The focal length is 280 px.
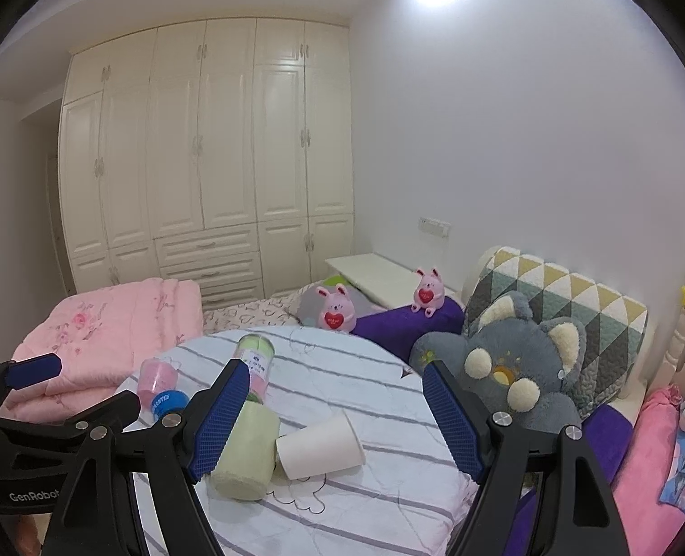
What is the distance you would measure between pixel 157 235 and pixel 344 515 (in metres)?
2.074

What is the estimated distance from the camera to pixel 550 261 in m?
0.862

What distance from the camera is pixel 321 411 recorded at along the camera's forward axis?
0.369 meters

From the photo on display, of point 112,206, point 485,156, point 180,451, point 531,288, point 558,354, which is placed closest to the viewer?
point 180,451

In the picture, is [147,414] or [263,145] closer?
[147,414]

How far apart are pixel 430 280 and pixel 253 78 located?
190.6cm

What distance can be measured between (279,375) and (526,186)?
110.9 cm

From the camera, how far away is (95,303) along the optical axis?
102.6cm

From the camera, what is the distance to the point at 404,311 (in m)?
0.953

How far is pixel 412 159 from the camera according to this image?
59.93 inches

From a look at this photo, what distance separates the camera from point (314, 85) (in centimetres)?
181.3

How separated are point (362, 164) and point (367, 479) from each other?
6.869 ft

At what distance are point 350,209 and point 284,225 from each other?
0.571 meters

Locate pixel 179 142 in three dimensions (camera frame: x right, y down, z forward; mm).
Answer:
(-1135, -975, 1553)

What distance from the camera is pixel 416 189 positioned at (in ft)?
5.064

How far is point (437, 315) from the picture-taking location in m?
0.945

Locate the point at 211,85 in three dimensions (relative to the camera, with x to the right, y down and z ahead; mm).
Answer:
(-929, -1422, 1498)

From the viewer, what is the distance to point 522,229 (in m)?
0.962

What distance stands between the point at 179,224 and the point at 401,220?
154.6 cm

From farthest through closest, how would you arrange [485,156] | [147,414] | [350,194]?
[350,194], [485,156], [147,414]

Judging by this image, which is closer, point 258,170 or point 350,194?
point 258,170

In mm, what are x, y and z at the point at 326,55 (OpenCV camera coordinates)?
(-119, -1849, 1753)

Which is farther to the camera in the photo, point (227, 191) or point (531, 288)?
point (227, 191)
